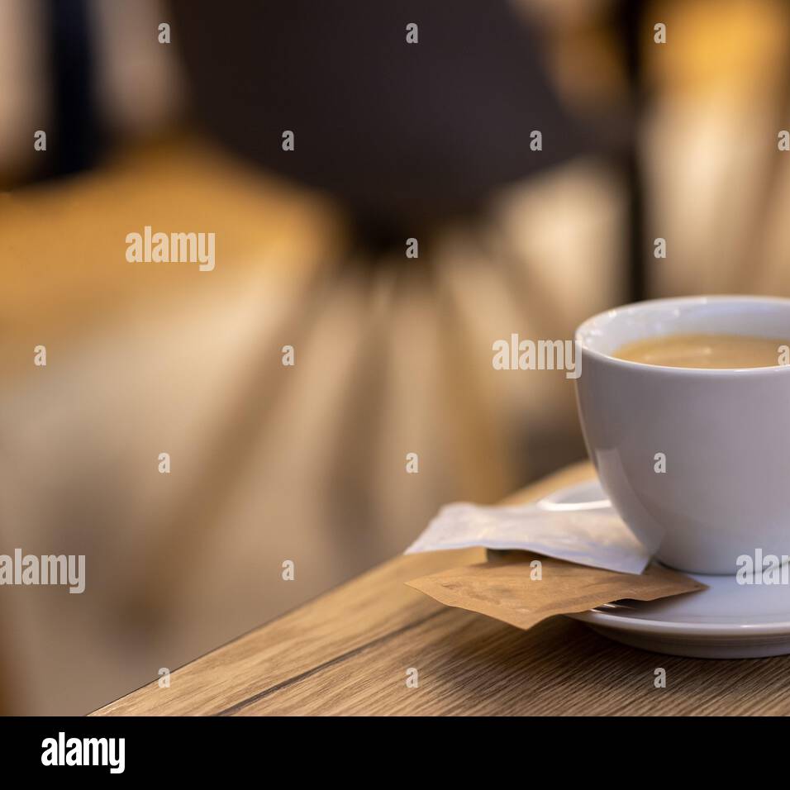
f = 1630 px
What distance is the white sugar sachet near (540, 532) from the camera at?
It's about 504 mm away.
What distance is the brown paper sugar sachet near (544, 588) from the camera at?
It's about 465 mm away.
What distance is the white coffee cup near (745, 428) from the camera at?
It's about 458 mm away.
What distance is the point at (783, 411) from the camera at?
It's about 459 mm away.
